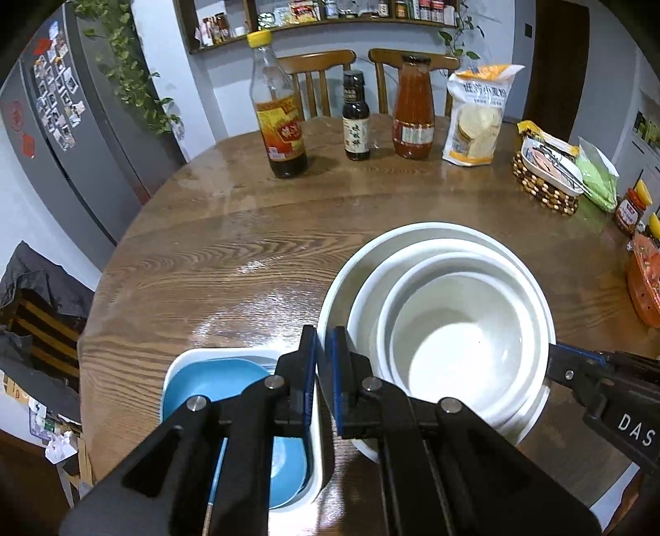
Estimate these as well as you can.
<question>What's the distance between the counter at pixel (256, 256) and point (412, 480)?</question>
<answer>About 29.3 centimeters.</answer>
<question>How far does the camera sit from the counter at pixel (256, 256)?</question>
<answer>About 30.4 centimeters.</answer>
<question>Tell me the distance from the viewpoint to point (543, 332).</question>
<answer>About 10.1 centimeters.</answer>
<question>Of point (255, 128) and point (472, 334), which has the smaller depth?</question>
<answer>Point (472, 334).</answer>
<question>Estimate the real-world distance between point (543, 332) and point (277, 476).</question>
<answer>About 21.0 centimeters.</answer>
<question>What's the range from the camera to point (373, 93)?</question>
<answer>About 113.1 centimeters.</answer>
